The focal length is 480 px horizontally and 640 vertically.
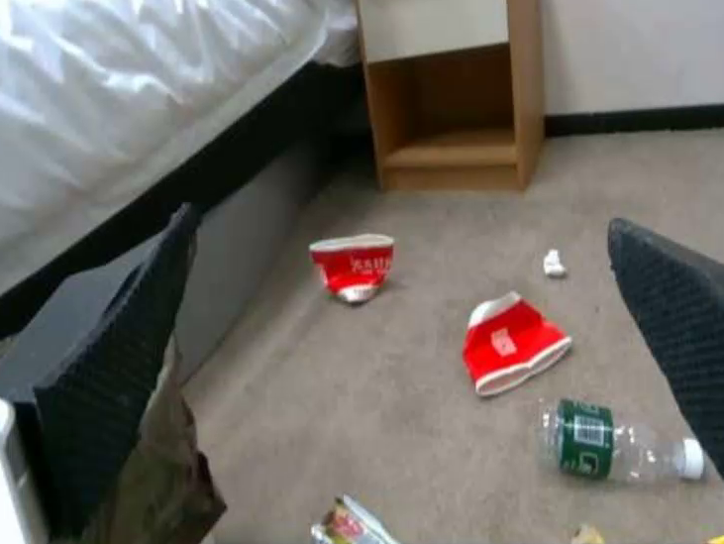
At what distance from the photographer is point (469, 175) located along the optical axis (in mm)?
1210

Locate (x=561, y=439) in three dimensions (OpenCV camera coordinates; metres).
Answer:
(0.221, 0.139, 0.542)

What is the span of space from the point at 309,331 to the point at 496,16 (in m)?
0.628

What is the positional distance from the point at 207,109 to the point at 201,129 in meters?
0.027

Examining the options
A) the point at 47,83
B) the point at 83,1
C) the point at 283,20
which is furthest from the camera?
the point at 283,20

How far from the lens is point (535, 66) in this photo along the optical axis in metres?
1.190

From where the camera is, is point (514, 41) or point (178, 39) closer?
point (178, 39)

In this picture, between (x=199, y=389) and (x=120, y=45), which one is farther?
(x=199, y=389)

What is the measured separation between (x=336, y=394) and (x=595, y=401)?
36.7 cm

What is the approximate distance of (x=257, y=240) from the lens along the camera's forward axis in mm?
1073

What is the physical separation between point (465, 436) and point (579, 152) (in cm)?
83.2

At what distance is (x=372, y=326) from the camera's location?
2.864 ft

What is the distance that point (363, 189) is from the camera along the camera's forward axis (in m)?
1.364

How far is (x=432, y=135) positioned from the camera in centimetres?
136.0

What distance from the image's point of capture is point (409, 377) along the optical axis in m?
0.752

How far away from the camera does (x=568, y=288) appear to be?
827 millimetres

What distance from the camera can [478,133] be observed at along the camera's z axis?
1.299 m

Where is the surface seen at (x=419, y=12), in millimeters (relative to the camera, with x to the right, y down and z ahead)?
(130, -440, 1076)

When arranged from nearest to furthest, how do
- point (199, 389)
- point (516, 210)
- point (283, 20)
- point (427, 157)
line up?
point (199, 389) < point (283, 20) < point (516, 210) < point (427, 157)

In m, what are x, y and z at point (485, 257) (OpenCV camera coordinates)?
(0.247, -0.022, 0.964)

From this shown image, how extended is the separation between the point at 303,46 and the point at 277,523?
2.325 feet

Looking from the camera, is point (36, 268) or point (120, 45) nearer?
point (36, 268)

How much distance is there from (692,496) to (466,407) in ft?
0.869
